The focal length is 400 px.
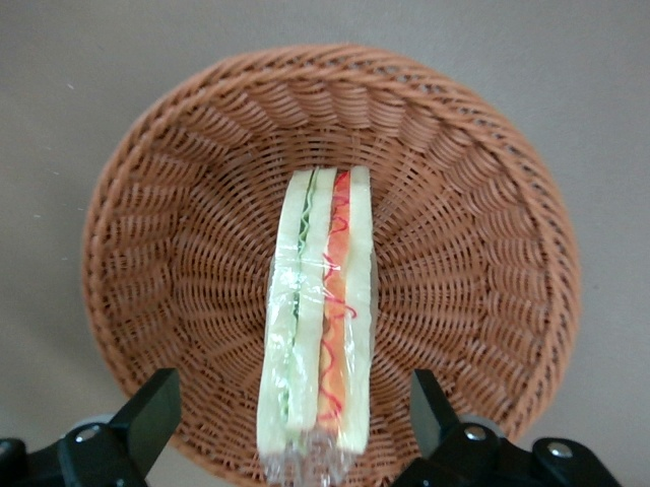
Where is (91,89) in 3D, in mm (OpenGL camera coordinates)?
(-159, 107, -264)

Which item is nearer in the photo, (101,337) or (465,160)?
(465,160)

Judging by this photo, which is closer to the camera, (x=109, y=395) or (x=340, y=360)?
(x=340, y=360)

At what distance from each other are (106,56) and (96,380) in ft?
0.832

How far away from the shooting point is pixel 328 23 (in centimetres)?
24.0

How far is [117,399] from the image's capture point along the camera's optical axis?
1.092ft

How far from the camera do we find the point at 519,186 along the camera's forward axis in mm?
201

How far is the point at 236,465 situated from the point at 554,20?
35.6cm

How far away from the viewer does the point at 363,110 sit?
0.728 feet

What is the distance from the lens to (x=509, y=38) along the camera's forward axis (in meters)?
0.233

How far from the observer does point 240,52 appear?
0.249 meters

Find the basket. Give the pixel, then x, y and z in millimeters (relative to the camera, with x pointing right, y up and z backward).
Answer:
[183,255], at (-102, -5, -279)

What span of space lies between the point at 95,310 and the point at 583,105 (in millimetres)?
330

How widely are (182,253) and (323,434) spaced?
0.167 m

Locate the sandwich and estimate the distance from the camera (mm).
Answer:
[316,324], 183 mm

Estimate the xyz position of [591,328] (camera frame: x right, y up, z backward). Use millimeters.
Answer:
(188, -57, -279)

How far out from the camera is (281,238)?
0.688ft

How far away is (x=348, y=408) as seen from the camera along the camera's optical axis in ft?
0.568

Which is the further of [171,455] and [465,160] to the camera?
[171,455]
